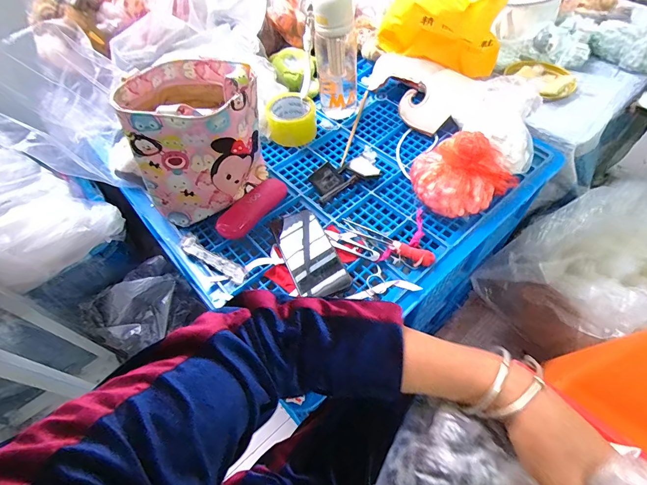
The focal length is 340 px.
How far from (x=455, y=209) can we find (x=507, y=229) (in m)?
0.259

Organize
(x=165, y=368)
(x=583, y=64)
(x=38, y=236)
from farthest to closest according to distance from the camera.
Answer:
(x=583, y=64)
(x=38, y=236)
(x=165, y=368)

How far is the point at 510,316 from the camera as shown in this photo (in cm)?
79.2

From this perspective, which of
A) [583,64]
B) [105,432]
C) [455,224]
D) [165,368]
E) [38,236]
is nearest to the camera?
[105,432]

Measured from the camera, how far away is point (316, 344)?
1.016 feet

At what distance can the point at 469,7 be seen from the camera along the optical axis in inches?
23.35

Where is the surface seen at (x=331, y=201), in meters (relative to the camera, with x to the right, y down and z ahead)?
(0.014, -0.073, 0.614)

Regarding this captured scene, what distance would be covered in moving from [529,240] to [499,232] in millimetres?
66

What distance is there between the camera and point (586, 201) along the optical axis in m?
0.673

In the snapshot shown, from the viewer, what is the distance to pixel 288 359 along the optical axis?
1.014 ft

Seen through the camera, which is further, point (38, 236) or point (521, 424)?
point (38, 236)

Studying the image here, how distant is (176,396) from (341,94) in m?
0.635

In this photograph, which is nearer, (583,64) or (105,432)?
(105,432)

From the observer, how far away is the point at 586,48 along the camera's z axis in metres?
0.754

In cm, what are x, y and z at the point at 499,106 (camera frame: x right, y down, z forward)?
(30.4, -23.5, 59.6)

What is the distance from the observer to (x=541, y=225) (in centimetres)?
70.6

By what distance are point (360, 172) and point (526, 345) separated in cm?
72.9

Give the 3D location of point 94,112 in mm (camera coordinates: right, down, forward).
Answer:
(-365, -208, 550)

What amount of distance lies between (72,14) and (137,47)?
0.124 metres

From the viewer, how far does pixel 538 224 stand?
71.2 centimetres

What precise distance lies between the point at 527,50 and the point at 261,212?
719mm

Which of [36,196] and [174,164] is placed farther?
[36,196]

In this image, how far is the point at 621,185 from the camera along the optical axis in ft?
2.294
